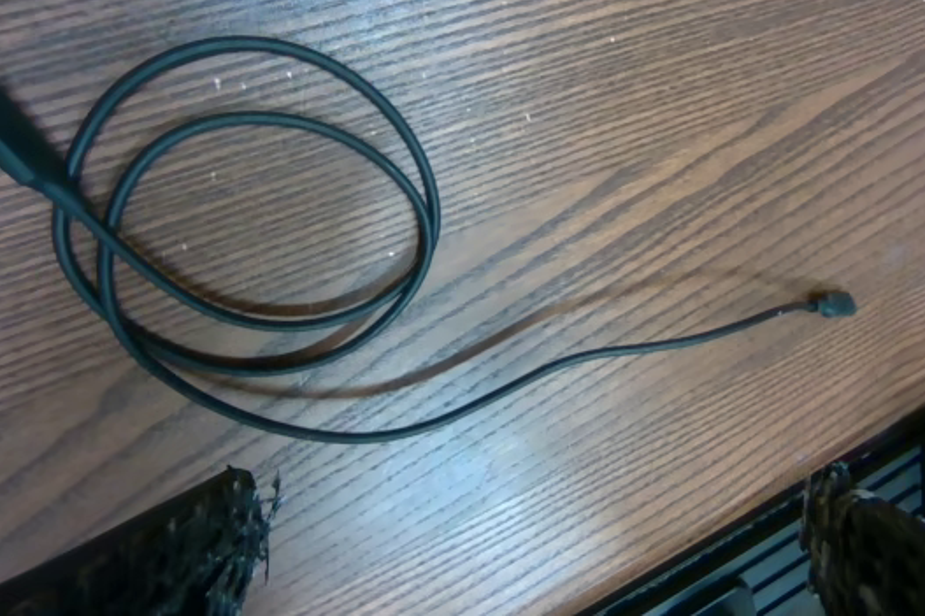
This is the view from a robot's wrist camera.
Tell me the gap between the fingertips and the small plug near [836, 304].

23.6 centimeters away.

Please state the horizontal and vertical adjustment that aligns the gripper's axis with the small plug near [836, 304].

The gripper should go 14.5 centimeters to the right and 5.2 centimeters down.

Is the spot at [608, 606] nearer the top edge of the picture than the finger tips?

No.

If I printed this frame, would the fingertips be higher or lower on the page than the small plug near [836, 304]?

In the frame, the fingertips appear lower than the small plug near [836, 304].

